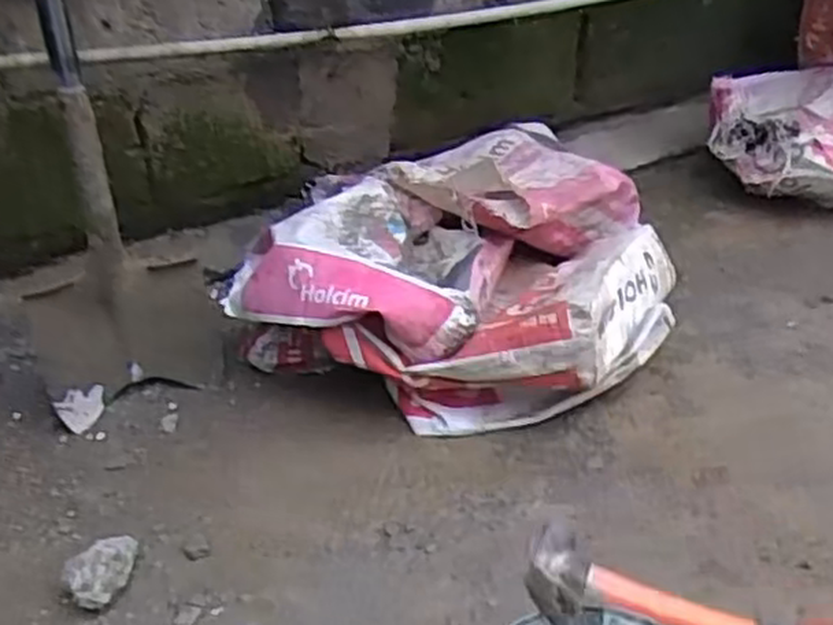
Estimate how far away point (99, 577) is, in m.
0.87
